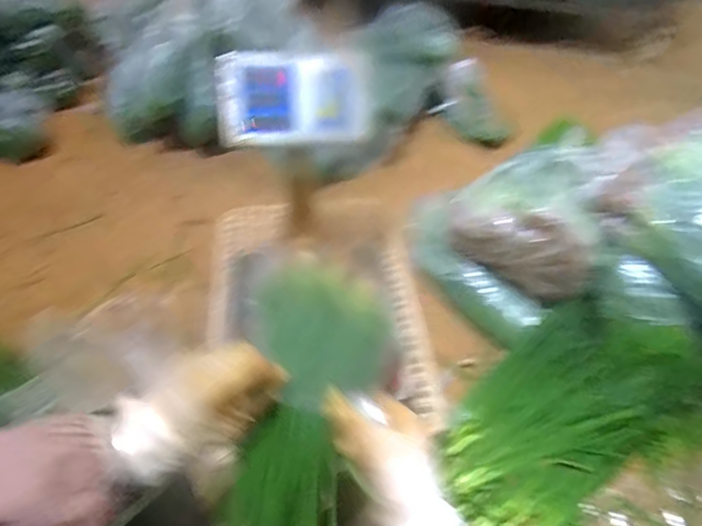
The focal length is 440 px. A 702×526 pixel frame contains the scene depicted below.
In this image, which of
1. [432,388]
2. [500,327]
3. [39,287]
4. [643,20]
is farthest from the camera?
[643,20]

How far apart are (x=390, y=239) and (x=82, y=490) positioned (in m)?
0.821

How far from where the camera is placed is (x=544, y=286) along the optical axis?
3.036 feet

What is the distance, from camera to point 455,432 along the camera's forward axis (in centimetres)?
82.1

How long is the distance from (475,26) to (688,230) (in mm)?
1578

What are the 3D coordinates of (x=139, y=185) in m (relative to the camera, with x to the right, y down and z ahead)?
(-0.643, -0.237, 1.336)

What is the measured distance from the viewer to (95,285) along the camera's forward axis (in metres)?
1.131

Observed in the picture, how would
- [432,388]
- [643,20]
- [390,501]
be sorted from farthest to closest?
[643,20] > [432,388] > [390,501]

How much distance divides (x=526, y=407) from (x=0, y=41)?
181.3 cm

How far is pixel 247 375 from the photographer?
0.329 m

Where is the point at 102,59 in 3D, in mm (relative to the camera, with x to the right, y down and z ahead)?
(-922, -753, 1629)

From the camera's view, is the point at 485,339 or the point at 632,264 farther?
the point at 485,339

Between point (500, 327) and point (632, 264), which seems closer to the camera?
point (632, 264)

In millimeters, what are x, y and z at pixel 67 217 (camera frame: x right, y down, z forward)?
(-803, -130, 1244)

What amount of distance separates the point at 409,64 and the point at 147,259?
3.272 ft

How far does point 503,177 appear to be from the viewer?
0.968 m

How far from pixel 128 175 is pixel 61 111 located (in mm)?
406

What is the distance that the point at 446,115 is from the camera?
1.507 metres

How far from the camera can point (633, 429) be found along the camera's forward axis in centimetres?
79.4

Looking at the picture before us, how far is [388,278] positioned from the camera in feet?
2.943

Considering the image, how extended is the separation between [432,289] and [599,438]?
433 millimetres

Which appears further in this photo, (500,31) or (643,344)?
(500,31)

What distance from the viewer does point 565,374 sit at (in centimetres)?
87.0
